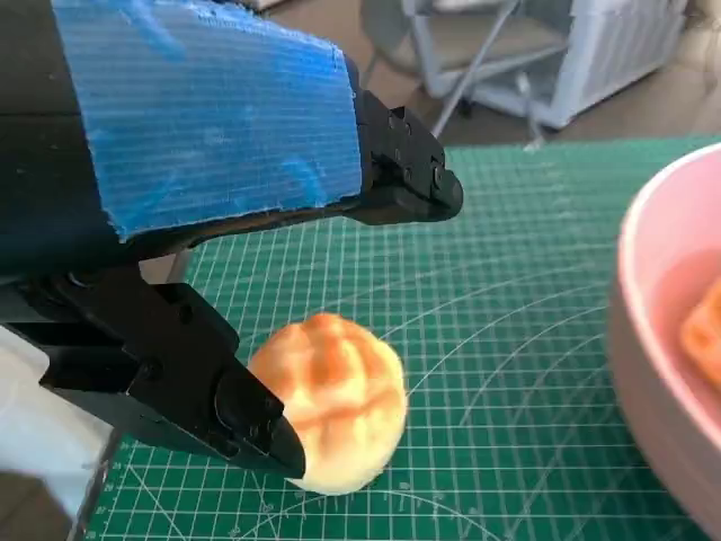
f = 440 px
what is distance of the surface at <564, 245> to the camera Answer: 0.289 meters
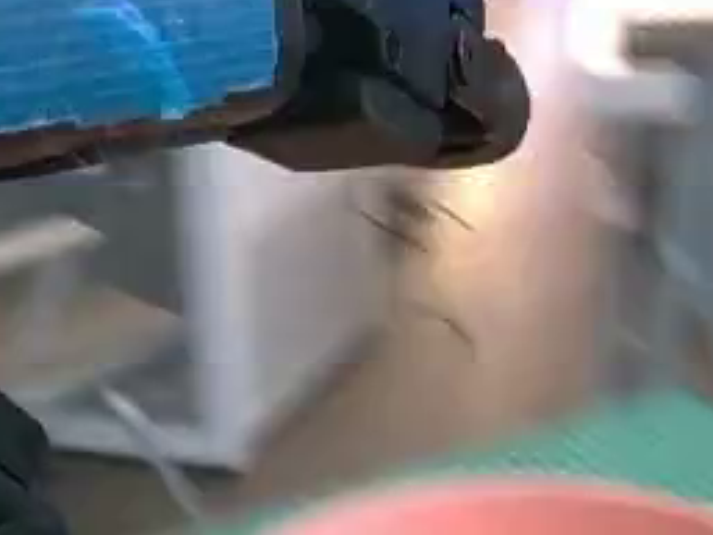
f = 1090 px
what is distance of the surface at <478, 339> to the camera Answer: 2.112 meters
